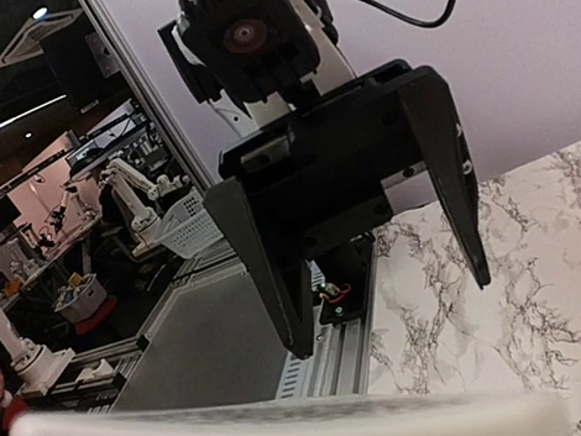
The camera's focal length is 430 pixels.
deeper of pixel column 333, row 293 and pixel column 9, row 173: pixel column 9, row 173
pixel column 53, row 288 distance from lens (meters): 2.824
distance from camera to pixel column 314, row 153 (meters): 0.180
